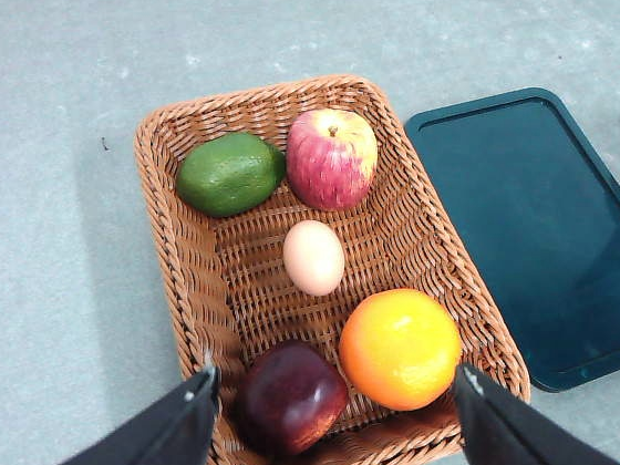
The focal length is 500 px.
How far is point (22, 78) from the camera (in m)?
0.47
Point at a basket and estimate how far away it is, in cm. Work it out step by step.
Position in the image: (184, 272)
Endpoints: (172, 323), (467, 255)
Size in the image = √((467 - 172)² + (323 - 255)²) = 303 px
Real size ≈ 19.6 cm
Depth = focal length × real size / size in the image = 500 × 19.6 / 303 = 32.3 cm
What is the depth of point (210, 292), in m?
0.35
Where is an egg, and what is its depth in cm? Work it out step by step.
Position in the image: (312, 256)
Endpoints: (313, 220), (313, 296)
Size in the image = 296 - 220 = 76 px
Real size ≈ 5.5 cm
Depth = focal length × real size / size in the image = 500 × 5.5 / 76 = 36.2 cm
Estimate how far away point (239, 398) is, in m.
0.30
